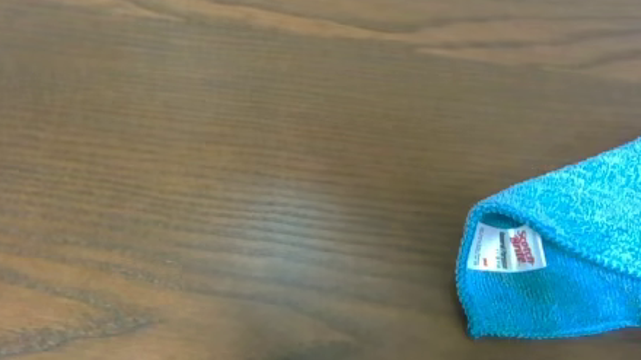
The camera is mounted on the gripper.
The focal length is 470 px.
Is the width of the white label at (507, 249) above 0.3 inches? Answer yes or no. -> yes
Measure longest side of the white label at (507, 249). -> 1.1 inches
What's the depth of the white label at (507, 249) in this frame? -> 7.9 inches
